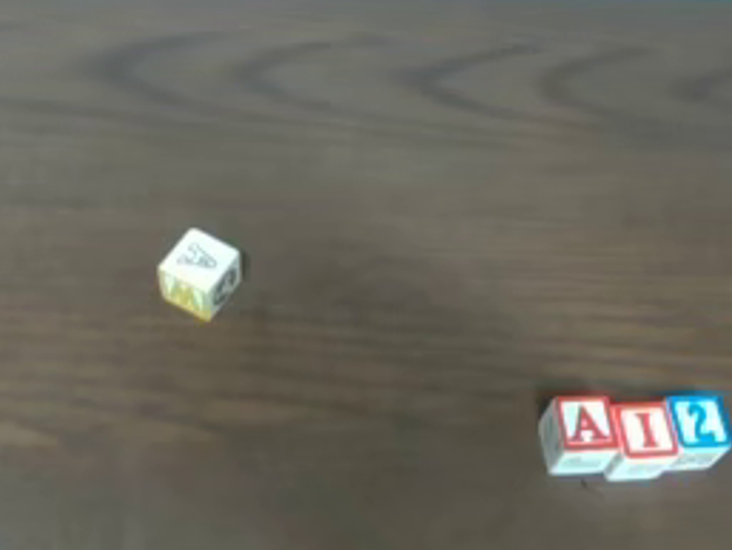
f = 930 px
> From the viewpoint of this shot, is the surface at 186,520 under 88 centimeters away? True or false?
true
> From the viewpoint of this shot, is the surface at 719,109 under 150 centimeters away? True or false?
true
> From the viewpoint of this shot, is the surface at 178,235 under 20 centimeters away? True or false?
false
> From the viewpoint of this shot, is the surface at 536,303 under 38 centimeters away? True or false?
false
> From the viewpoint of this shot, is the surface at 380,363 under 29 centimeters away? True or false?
false
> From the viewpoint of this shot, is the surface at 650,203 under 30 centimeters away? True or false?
false
